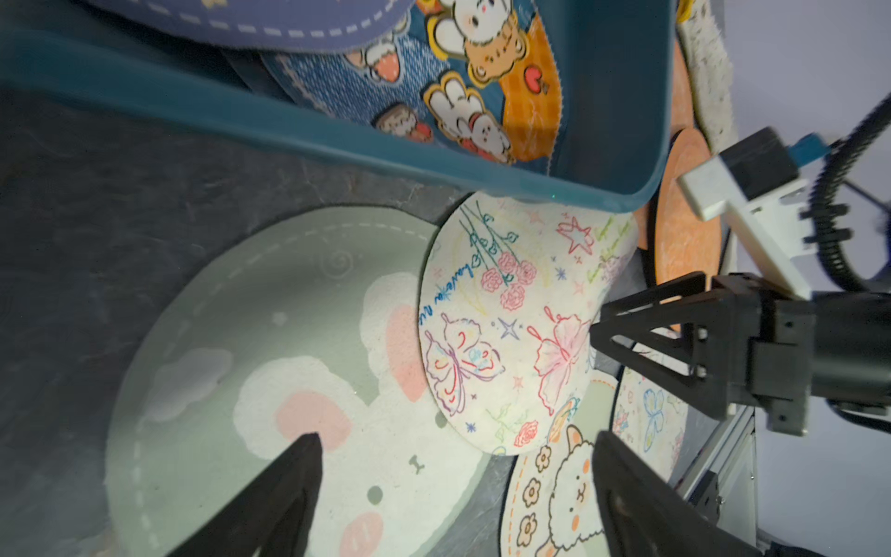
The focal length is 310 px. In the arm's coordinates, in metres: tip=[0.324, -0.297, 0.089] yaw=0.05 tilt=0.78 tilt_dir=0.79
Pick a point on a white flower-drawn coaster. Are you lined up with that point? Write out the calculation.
White flower-drawn coaster: pixel (524, 263)
Where the gripper would land if lowered straight down: (365, 389)
Offset right in the picture: about 0.109 m
Offset up in the picture: about 0.060 m
Picture right, in the arm's axes = (cos(yaw), sin(yaw)) = (cos(0.05), sin(0.05)) = (0.999, 0.050)
Picture up, in the arm's axes = (-sin(yaw), cos(yaw)) = (-0.050, 0.999)
Move = offset right * picture right + offset up * picture up = 0.109 * (0.999, 0.050) + 0.060 * (-0.050, 0.999) = (0.106, 0.065) m
Goal = tip + move = (0.324, -0.297) + (0.106, 0.065) = (0.430, -0.232) m
Distance to move = sqrt(0.106^2 + 0.065^2) = 0.124 m
Lined up (within 0.02 m)? 0.124 >= 0.02, so no
